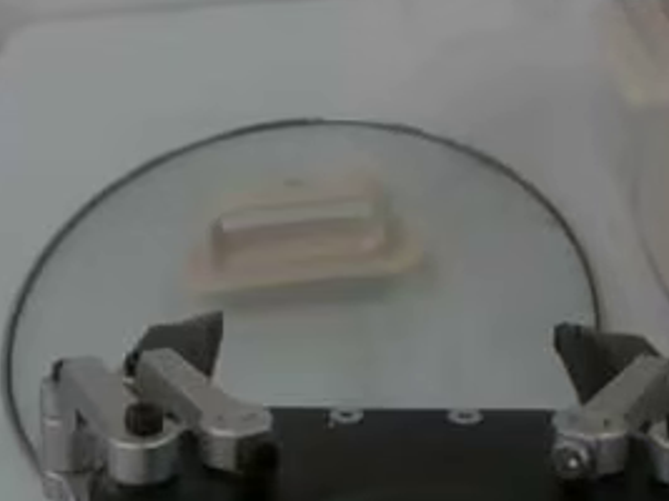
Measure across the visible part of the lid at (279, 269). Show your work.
True size ≈ 27.7 cm
Opposite edges: (27, 280), (586, 256)
Size in pixels = √((586 − 27)² + (280 − 256)²) = 560 px
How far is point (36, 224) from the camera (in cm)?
44.7
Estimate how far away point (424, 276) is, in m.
0.397
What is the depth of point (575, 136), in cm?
48.2
